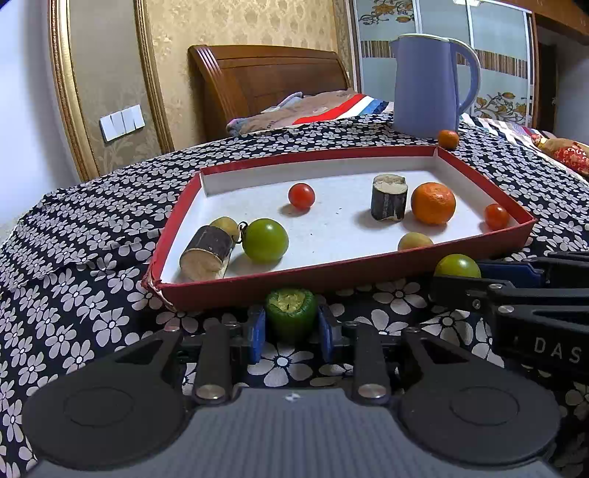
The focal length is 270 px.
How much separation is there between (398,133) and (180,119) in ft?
3.06

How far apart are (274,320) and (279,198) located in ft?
0.59

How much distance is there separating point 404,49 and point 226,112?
0.86m

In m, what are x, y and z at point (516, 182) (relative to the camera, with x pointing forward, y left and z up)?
(0.310, -0.345, 0.097)

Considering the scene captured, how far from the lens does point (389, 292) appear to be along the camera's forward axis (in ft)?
0.59

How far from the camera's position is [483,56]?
2.09 meters

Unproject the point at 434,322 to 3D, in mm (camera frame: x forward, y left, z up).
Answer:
(146, -86, -47)

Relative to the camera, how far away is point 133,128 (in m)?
0.83

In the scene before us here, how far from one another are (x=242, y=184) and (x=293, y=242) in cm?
12.6

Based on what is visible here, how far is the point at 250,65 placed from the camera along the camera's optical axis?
1.23 metres

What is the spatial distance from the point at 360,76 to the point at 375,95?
0.33 m

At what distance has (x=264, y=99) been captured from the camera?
1.34 metres

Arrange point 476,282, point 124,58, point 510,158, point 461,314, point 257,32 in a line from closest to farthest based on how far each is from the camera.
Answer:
1. point 476,282
2. point 461,314
3. point 510,158
4. point 124,58
5. point 257,32

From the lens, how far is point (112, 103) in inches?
28.20

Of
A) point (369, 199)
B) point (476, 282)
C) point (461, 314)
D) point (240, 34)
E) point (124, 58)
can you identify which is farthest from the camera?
point (240, 34)

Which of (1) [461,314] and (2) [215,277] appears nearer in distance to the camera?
(1) [461,314]

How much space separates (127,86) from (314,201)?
0.94m

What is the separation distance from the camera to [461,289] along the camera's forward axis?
12.9cm

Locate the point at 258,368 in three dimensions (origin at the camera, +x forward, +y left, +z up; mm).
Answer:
(146, 19, -71)

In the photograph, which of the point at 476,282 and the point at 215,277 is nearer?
the point at 476,282

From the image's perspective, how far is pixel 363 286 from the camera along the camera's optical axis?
18.7 cm

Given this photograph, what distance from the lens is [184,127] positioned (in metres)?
1.07

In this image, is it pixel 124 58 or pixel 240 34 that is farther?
pixel 240 34
